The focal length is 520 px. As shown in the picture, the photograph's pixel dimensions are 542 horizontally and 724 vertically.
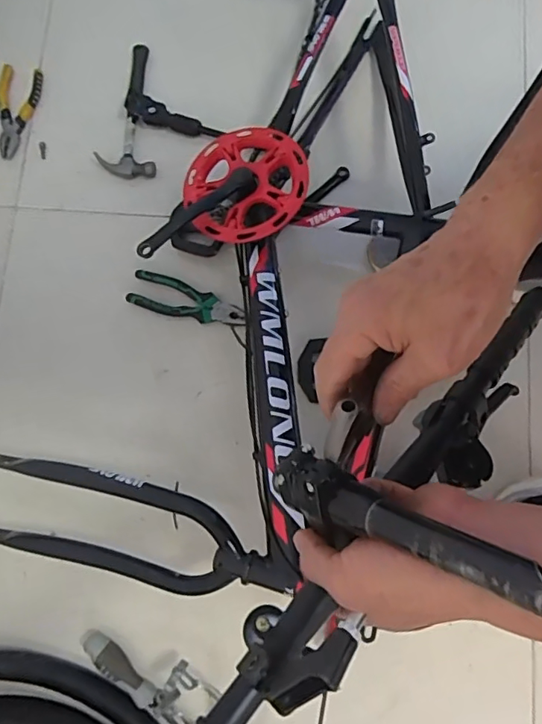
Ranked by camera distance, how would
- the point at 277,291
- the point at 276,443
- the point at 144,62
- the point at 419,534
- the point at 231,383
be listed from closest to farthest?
the point at 419,534 < the point at 276,443 < the point at 277,291 < the point at 231,383 < the point at 144,62

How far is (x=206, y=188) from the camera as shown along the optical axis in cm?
69.3

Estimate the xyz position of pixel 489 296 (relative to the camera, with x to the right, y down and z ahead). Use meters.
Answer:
(0.115, -0.034, 0.270)

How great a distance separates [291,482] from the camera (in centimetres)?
32.4

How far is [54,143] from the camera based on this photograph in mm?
839

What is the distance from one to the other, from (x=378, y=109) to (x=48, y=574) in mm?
860

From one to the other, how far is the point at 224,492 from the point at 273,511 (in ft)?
0.515

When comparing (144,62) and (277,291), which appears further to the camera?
(144,62)

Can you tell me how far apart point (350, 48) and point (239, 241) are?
46.7 cm

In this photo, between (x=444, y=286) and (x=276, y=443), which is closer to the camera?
(x=444, y=286)

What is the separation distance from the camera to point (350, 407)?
0.304m

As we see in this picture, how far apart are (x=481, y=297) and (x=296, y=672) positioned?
23.0 cm

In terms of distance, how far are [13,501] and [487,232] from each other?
72.5 cm

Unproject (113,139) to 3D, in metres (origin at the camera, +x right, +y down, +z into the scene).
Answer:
(-0.246, -0.350, 0.849)

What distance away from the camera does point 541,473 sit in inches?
28.60

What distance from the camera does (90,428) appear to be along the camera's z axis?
759mm

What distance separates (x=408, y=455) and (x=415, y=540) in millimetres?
153

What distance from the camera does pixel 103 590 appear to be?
0.725m

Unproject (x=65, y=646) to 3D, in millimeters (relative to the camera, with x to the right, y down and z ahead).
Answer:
(-270, 377, 707)

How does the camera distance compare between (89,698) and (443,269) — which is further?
(89,698)

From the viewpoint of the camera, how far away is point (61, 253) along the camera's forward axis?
0.822 m

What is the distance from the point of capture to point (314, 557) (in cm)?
32.2

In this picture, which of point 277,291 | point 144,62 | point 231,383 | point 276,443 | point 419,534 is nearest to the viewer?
point 419,534
